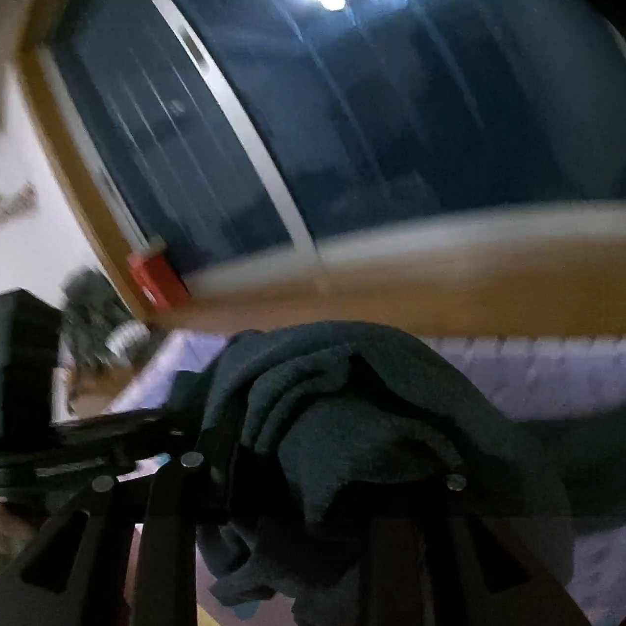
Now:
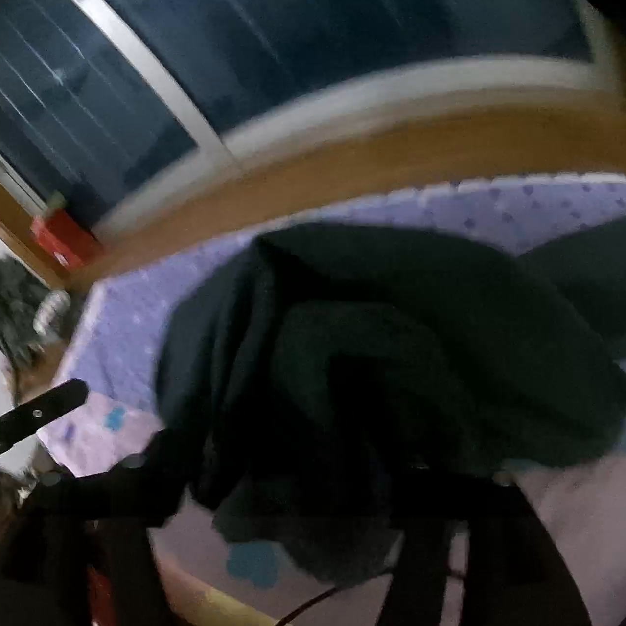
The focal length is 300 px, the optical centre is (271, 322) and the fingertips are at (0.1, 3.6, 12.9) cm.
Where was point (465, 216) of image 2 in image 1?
[498, 378]
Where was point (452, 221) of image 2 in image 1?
[485, 382]
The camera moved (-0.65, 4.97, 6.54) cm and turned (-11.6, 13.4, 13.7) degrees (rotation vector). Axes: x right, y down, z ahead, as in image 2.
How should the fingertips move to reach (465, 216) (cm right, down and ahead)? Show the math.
Match in image 1: (498, 378)
Lens distortion: too large to triangulate
Estimated depth ~ 23.2 cm
Right of the camera ~ 18.7 cm
Down from the camera ~ -10.3 cm
Offset = (right, down, depth) - fingertips = (18.7, -10.3, 23.2) - (0.1, 3.6, 12.9) = (18.6, -13.9, 10.3) cm
Between the fingers? no
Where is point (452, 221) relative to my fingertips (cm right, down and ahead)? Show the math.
Match in image 1: (485, 382)
Lens distortion: too large to triangulate
Estimated depth ~ 23.8 cm
Right of the camera ~ 17.3 cm
Down from the camera ~ -9.6 cm
Offset = (right, down, depth) - fingertips = (17.3, -9.6, 23.8) - (0.1, 3.6, 12.9) = (17.2, -13.2, 10.9) cm
Between the fingers? no
